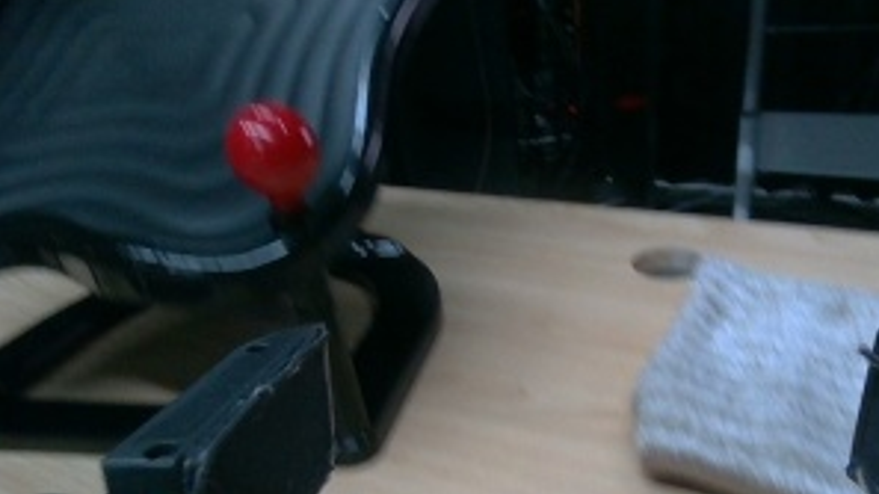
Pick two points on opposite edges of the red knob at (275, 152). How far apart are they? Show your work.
True size ≈ 2.9 cm
Edges: (248, 186), (303, 119)
Apparent size = sqrt((303 - 248)^2 + (186 - 119)^2) = 87 px
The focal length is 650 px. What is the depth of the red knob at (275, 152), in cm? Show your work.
Distance = focal length * true size / apparent size = 650 * 2.9 / 87 = 21.7 cm
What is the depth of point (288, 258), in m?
0.234
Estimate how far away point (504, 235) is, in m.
0.502
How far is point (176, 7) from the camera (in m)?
0.344
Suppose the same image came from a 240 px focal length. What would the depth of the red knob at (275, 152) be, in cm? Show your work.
Distance = focal length * true size / apparent size = 240 * 2.9 / 87 = 8.0 cm
